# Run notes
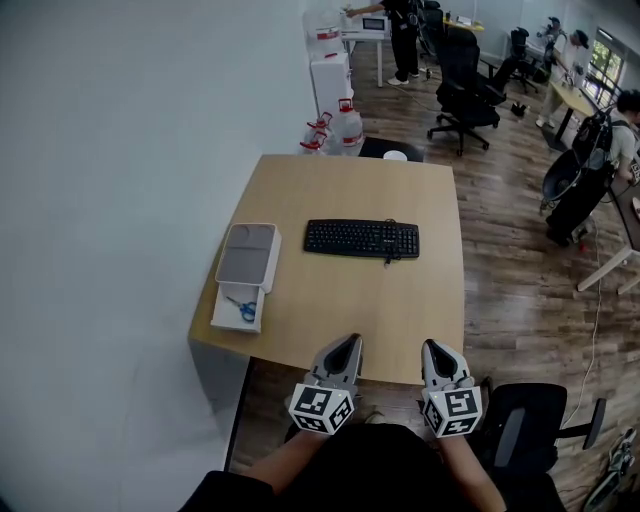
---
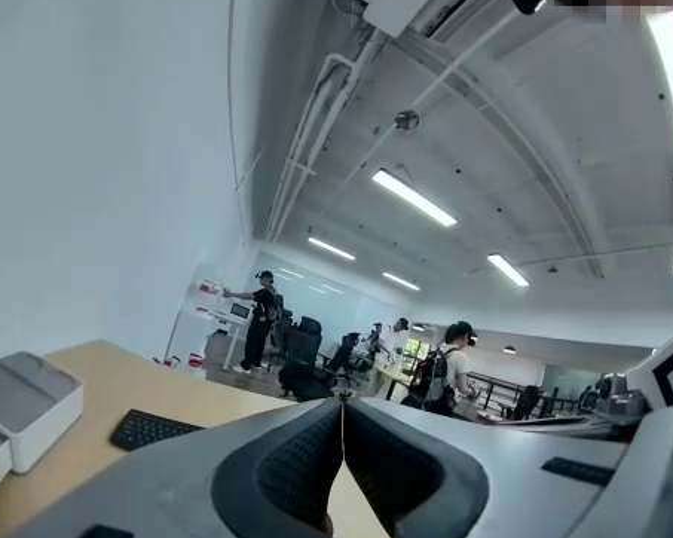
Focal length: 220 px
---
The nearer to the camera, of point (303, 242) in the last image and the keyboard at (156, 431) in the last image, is the keyboard at (156, 431) in the last image.
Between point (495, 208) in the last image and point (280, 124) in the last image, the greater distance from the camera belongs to point (495, 208) in the last image.
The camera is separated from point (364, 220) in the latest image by 16ft.
